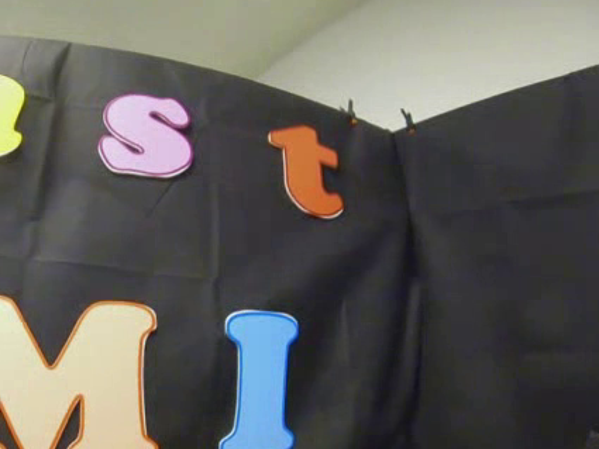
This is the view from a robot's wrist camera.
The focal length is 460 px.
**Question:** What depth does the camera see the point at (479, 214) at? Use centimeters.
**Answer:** About 107cm.

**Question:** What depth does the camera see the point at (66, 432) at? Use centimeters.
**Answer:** About 48cm.

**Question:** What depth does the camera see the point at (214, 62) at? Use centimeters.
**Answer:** About 259cm.

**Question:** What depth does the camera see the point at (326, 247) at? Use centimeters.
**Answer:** About 93cm.

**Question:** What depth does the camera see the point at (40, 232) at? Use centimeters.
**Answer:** About 60cm.

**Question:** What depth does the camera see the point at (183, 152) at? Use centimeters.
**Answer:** About 84cm.

